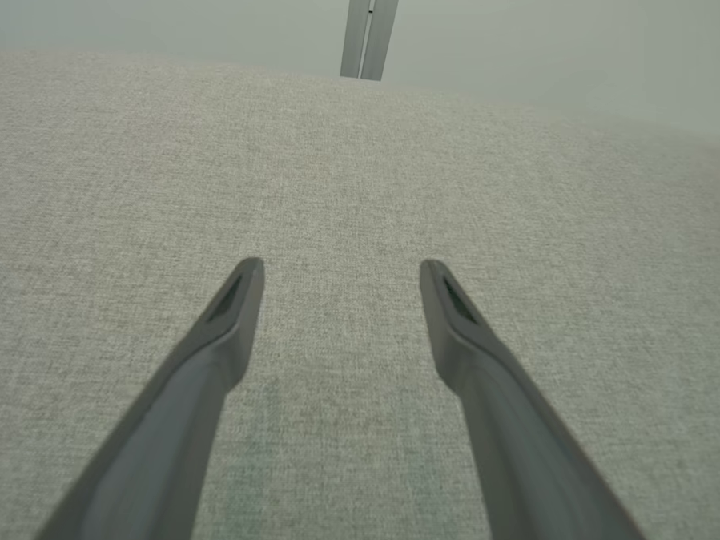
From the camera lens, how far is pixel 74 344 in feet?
0.436

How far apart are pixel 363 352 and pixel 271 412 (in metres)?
0.041

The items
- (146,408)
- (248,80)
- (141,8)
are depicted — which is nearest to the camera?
(146,408)

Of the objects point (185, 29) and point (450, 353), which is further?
point (185, 29)

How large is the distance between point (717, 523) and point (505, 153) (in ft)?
0.721

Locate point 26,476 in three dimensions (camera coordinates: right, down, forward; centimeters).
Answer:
(-9.9, 6.2, 10.7)

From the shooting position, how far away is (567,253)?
0.696ft

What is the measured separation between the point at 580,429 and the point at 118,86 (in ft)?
1.117

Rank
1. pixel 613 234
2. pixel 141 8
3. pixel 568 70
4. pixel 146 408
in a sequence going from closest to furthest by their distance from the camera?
pixel 146 408, pixel 613 234, pixel 141 8, pixel 568 70

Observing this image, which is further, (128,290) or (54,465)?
(128,290)

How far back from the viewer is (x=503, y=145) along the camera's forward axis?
28.5cm

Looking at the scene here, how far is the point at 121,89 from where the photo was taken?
25.8 cm

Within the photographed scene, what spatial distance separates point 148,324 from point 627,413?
0.188 meters

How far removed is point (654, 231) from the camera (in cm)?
24.1

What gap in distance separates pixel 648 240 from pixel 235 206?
233 mm

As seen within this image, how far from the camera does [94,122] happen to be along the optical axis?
22.2cm

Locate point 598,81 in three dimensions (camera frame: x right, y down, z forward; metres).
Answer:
(0.442, -0.350, 0.723)

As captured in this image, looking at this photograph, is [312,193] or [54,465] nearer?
[54,465]

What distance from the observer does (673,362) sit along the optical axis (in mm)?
177

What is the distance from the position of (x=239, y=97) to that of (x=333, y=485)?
0.260 m

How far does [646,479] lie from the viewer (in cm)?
14.4

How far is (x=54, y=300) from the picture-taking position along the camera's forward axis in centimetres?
14.2

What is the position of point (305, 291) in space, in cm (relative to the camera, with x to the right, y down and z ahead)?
(-2.3, 0.9, 16.6)
